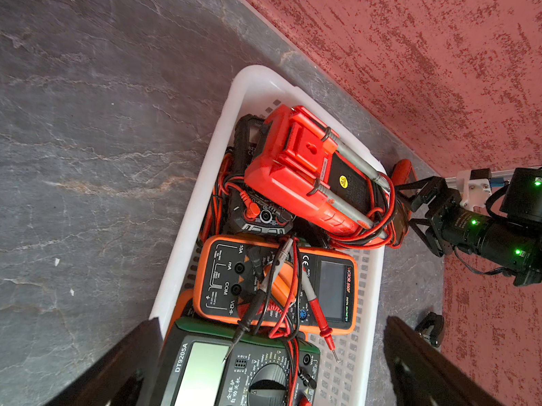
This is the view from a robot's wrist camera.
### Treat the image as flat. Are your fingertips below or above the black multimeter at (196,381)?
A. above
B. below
A

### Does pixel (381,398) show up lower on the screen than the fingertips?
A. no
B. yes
B

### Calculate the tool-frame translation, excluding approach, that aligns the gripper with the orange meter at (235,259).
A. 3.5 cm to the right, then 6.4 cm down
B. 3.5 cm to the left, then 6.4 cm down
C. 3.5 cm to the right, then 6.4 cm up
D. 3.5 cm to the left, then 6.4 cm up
B

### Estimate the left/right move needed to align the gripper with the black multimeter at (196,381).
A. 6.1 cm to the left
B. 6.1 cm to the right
A

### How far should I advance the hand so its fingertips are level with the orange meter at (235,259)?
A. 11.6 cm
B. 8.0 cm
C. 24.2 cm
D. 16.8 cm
A

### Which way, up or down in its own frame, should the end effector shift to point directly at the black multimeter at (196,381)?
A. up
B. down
B

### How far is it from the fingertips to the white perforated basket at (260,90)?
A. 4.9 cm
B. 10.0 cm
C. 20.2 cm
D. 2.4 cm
C

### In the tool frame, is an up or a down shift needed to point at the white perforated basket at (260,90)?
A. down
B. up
B

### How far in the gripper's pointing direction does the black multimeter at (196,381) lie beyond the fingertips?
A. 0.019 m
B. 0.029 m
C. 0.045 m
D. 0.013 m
C

